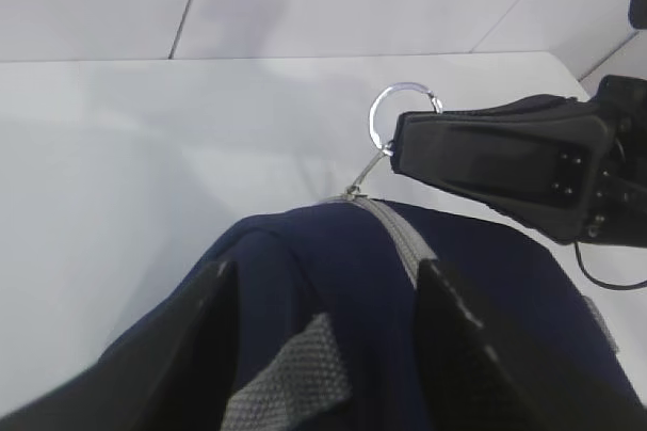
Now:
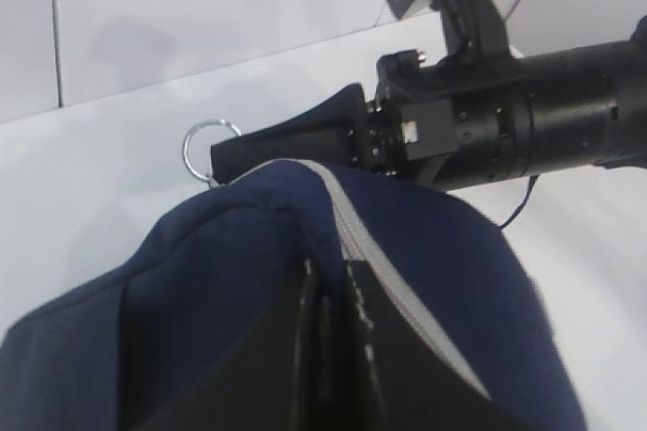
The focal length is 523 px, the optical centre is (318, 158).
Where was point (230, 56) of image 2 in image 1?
[337, 47]
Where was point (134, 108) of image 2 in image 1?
[234, 76]
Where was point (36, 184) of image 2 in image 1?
[132, 129]
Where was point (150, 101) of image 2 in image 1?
[250, 73]
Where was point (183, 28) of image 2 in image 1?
[307, 8]
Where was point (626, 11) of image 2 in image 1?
out of view
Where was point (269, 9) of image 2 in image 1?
[389, 10]
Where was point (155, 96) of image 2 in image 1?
[255, 69]
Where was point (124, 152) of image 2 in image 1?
[218, 118]
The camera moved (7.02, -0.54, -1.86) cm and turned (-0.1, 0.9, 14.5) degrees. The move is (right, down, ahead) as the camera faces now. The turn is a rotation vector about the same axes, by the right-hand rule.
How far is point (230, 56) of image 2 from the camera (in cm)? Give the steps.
In image 1: (337, 47)
Lens distortion: small
With the camera's turn undone = (337, 47) rotated by (0.1, -0.9, -14.5) degrees = (300, 46)
Parallax in x = 300 - 230 = 70 px
Pixels from centre = 300 - 318 = -18 px
Depth = (focal length · move right - pixels from centre · move ahead) / parallax = (523 · 7.02 - (-18) · (-1.86)) / 70 = (3671.46 - 33.48) / 70 = 3637.98 / 70 = 52.0 cm
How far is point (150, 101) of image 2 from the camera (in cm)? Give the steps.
In image 1: (250, 73)
Lens distortion: small
With the camera's turn undone = (250, 73) rotated by (0.1, -0.9, -14.5) degrees = (222, 93)
Parallax in x = 222 - 150 = 72 px
Pixels from centre = 222 - 318 = -96 px
Depth = (focal length · move right - pixels from centre · move ahead) / parallax = (523 · 7.02 - (-96) · (-1.86)) / 72 = (3671.46 - 178.56) / 72 = 3492.9 / 72 = 48.5 cm
